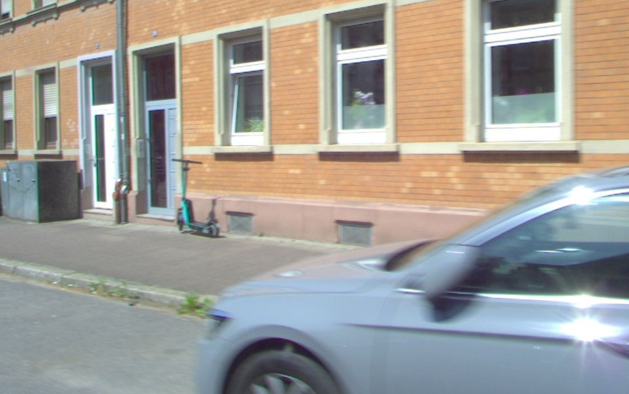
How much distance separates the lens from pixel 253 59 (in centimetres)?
1008

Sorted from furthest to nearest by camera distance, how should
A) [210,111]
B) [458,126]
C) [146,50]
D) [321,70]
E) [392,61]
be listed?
1. [146,50]
2. [210,111]
3. [321,70]
4. [392,61]
5. [458,126]

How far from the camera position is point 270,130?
910 centimetres

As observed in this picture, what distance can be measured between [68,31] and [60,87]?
1.29 metres

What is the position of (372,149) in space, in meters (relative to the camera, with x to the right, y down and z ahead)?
(0.83, -0.64, 7.74)

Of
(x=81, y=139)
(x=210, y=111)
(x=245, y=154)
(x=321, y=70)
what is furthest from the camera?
(x=81, y=139)

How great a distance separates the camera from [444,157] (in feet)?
23.4

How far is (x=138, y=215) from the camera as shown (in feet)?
38.1

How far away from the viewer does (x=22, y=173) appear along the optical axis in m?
12.8

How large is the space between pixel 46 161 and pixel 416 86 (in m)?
10.4

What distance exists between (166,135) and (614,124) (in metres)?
8.97

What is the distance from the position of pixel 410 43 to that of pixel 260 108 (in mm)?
3645

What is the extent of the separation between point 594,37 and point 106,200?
1063 centimetres

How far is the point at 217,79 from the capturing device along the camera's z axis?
9.81 meters

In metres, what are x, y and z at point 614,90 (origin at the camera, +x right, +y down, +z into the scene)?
(3.27, -1.11, 5.70)

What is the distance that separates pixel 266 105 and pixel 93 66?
220 inches

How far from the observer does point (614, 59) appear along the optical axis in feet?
18.6

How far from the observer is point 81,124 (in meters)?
12.9

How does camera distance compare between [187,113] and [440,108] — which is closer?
[440,108]

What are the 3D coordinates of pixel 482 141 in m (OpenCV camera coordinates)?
(2.14, -0.68, 6.85)

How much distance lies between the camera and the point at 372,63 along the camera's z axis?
798cm

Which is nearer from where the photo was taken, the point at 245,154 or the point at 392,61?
the point at 392,61
